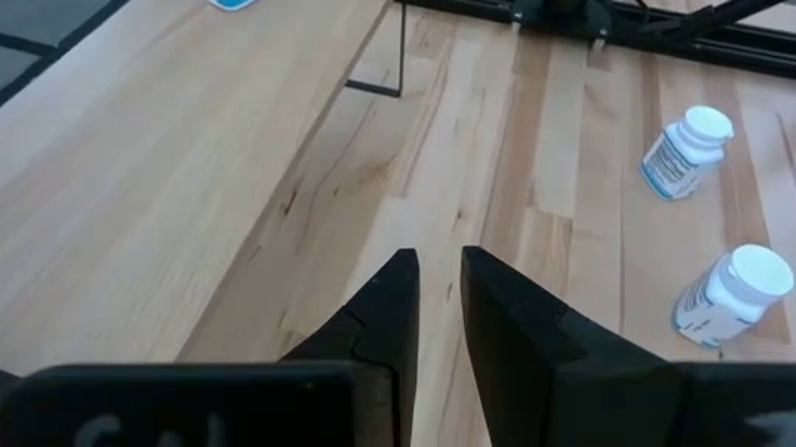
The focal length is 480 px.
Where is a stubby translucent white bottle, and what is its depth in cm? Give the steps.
Pixel: (722, 304)
Edge pixels: (686, 336), (778, 255)
Size in the image = sqrt((778 - 686)**2 + (336 - 255)**2) = 123 px
True size ~ 9.0 cm
Depth = focal length * true size / size in the image = 480 * 9.0 / 123 = 35.1 cm
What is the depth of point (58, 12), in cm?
221.1
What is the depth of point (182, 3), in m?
0.383
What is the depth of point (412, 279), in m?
0.088
